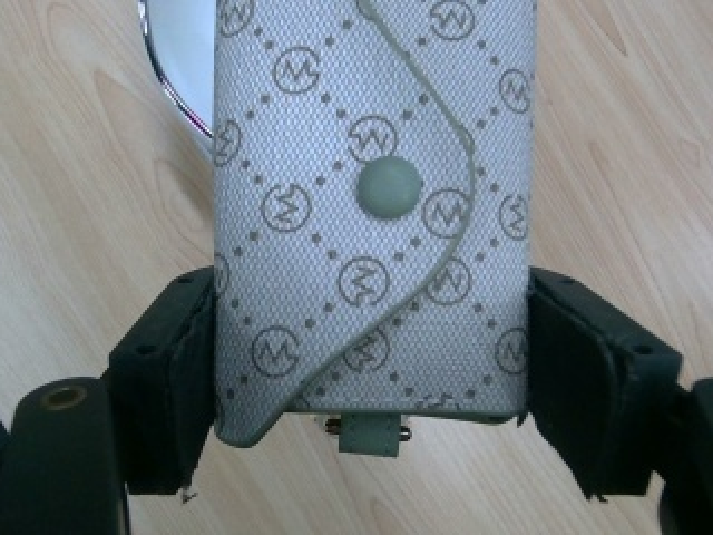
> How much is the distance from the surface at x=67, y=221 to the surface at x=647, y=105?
34.3 centimeters.
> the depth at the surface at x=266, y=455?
24.9 centimeters.
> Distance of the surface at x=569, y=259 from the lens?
29.1 centimeters.
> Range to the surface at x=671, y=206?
30.7 centimeters.
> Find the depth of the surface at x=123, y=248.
24.2 centimeters.
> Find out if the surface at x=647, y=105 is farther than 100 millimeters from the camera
Yes.
